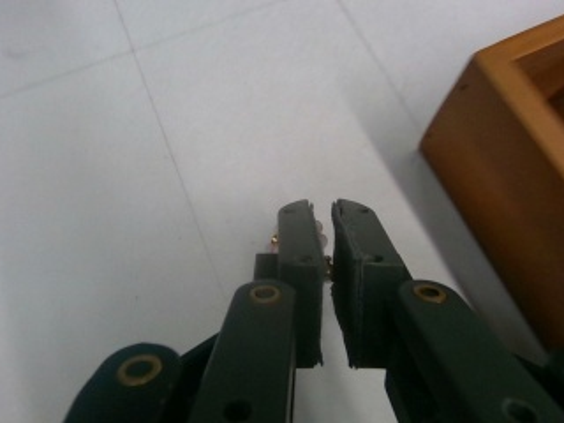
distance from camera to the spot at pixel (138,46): 0.164 m
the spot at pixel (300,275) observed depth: 0.076 m
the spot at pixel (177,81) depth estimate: 0.158 m
